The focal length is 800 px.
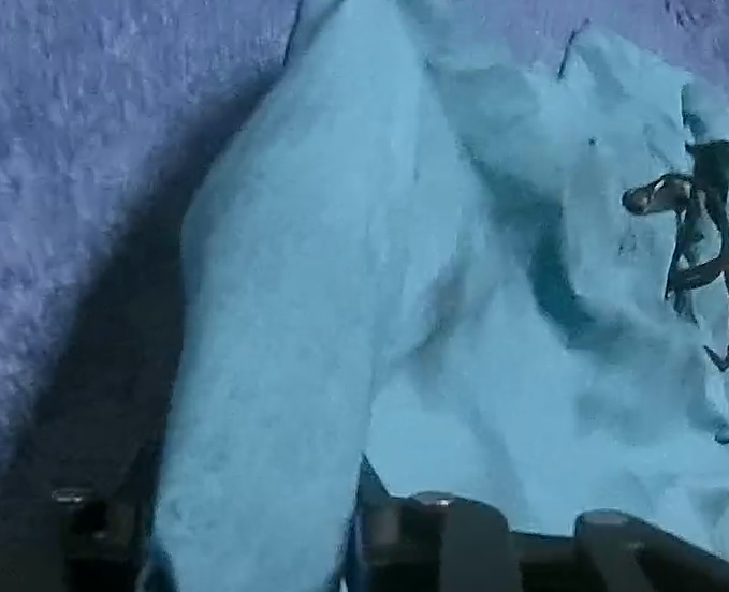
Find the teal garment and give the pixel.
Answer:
[501,307]

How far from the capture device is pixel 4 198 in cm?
20.8

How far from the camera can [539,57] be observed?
55.5 centimetres

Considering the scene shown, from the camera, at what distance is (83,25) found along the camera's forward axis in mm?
259

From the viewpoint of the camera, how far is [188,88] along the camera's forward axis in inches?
11.28

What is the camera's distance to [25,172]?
0.712ft

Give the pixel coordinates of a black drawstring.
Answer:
(700, 242)
